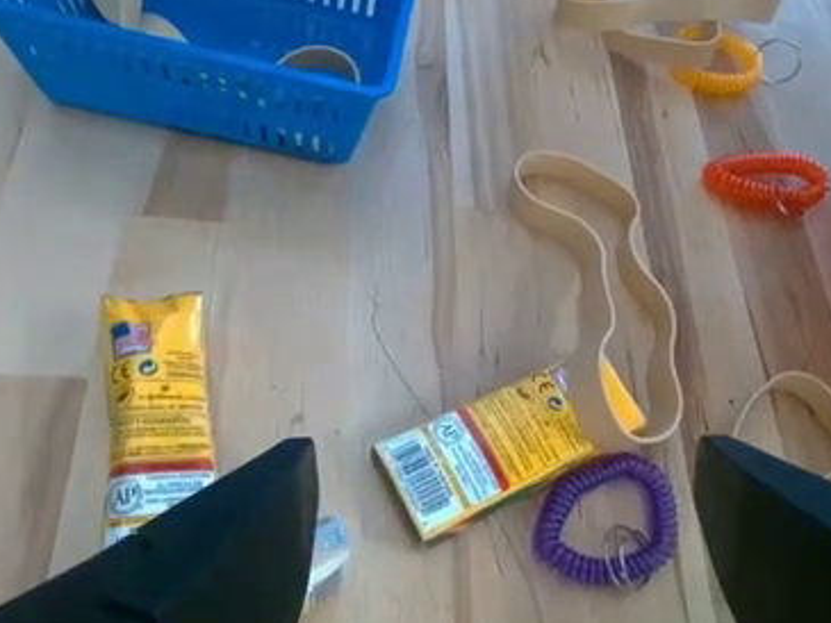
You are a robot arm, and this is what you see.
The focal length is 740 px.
Taking the small yellow box at (483, 451) as the reference point, is the yellow crayon pack at (158, 414) to the right or to the left in the picture?
left
Would the gripper fingertips undershoot the small yellow box at (483, 451) given a forward move of 4 inches? Write 1 for yes and 0 for no.
1
